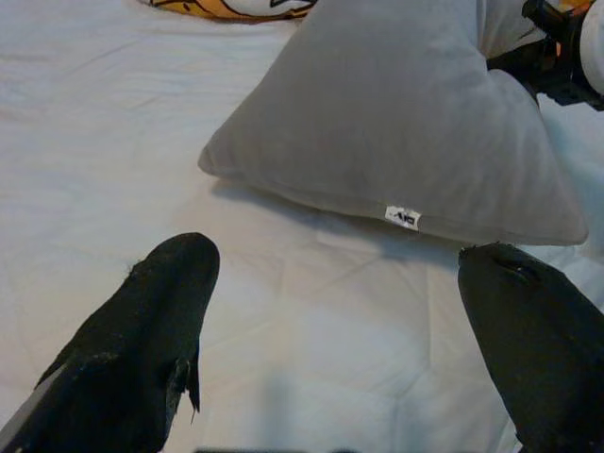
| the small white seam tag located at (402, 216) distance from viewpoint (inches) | 10 |
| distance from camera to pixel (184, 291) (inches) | 3 |
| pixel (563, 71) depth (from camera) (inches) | 10 |
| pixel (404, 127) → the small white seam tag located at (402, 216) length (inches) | 2 |
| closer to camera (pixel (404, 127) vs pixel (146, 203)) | pixel (404, 127) |
